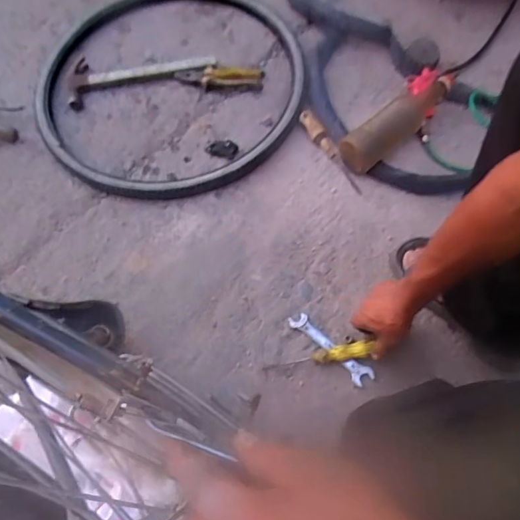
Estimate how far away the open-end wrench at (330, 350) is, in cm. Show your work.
Opposite edges: (287, 318), (374, 372)
Actual size across the line of sight ≈ 17.7 cm
Size in the image = √((374 − 287)² + (372 − 318)²) = 102 px
Focal length ≈ 430 px
Depth = focal length × actual size ÷ size in the image = 430 × 17.7 ÷ 102 = 74.6 cm
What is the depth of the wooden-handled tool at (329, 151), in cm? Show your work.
Opposite edges: (305, 109), (358, 193)
Actual size across the line of sight ≈ 20.3 cm
Size in the image = √((358 − 305)² + (193 − 109)²) = 99 px
Depth = focal length × actual size ÷ size in the image = 430 × 20.3 ÷ 99 = 88.2 cm
